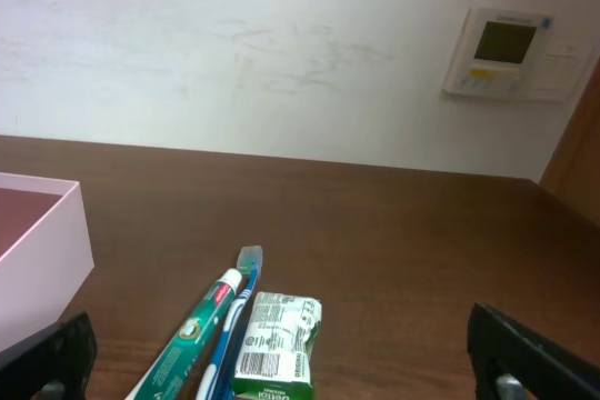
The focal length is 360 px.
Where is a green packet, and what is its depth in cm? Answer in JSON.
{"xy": [271, 378], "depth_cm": 23.2}
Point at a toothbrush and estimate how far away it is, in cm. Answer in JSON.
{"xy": [249, 266], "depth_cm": 35.3}
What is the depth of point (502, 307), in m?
0.36
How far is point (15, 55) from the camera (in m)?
0.53
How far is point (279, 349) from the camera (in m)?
0.25
